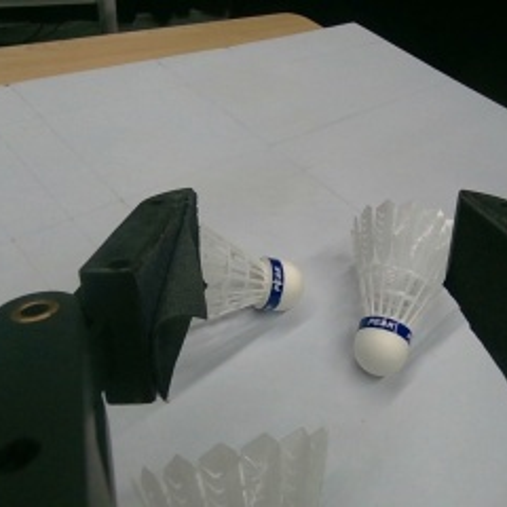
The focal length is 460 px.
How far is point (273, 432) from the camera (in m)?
0.190
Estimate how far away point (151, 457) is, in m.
0.173
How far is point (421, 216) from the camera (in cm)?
22.4
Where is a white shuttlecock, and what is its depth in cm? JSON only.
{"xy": [400, 233], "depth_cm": 22.3}
